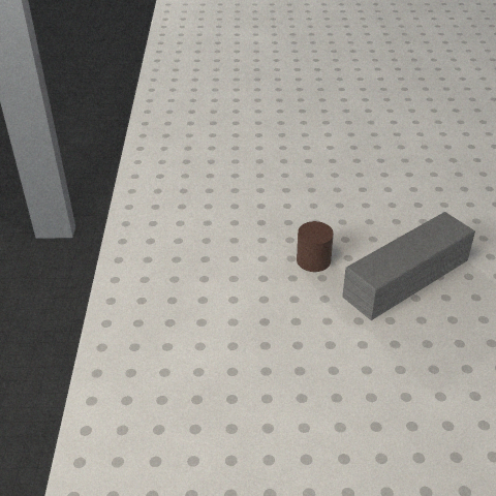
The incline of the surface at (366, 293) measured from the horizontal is 90 degrees.
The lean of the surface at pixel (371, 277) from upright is 89 degrees.
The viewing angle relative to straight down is 49 degrees.
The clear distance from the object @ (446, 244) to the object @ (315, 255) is 3.4 cm.
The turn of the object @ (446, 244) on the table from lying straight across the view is 37 degrees.
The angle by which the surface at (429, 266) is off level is 90 degrees.
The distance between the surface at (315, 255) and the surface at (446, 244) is 10.8 cm.
